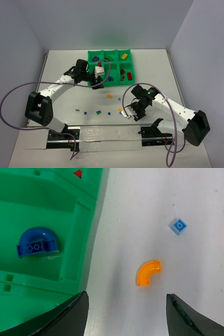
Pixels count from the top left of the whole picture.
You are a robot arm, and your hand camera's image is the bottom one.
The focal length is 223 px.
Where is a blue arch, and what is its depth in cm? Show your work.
Pixel: (37, 242)
Opposite edges: (19, 243), (57, 239)
Apparent size = sqrt((57 - 19)^2 + (243 - 239)^2) = 38 px
True size: about 4.6 cm
Distance = focal length * true size / apparent size = 223 * 4.6 / 38 = 27.0 cm
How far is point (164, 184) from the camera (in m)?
0.321
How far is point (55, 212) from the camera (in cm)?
30.1
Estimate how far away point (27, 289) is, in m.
0.211
